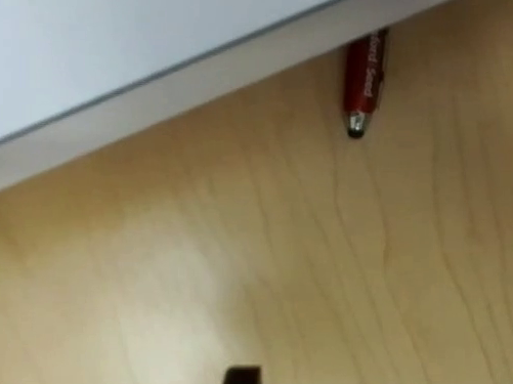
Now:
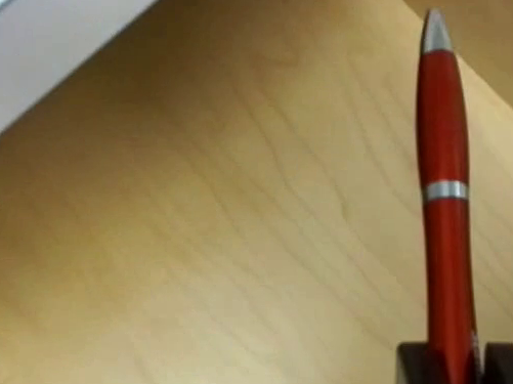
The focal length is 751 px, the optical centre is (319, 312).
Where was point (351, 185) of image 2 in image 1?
[402, 230]
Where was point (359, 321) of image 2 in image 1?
[359, 373]
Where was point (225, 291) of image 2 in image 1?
[234, 296]
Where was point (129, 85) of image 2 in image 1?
hidden
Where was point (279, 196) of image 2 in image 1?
[323, 215]
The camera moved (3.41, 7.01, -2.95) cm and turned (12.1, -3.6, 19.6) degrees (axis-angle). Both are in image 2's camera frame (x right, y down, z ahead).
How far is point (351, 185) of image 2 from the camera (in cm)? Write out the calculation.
In image 1: (402, 230)
Lens distortion: small
With the camera's turn undone = (402, 230) rotated by (-12.1, 3.6, -19.6) degrees = (443, 355)
Shift in y = 355 - 185 = 170 px
Pixels from centre = 355 - 312 = 43 px
Depth = (focal length × move down - pixels from centre × move ahead) / shift = (751 × 7.01 - 43 × (-2.95)) / 170 = (5264.51 - (-126.85)) / 170 = 5391.36 / 170 = 31.7 cm
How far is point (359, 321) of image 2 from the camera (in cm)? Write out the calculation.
In image 1: (359, 373)
Lens distortion: small
With the camera's turn undone = (359, 373) rotated by (-12.1, 3.6, -19.6) degrees = (455, 509)
Shift in y = 509 - 321 = 188 px
Pixels from centre = 509 - 312 = 197 px
Depth = (focal length × move down - pixels from centre × move ahead) / shift = (751 × 7.01 - 197 × (-2.95)) / 188 = (5264.51 - (-581.15)) / 188 = 5845.66 / 188 = 31.1 cm
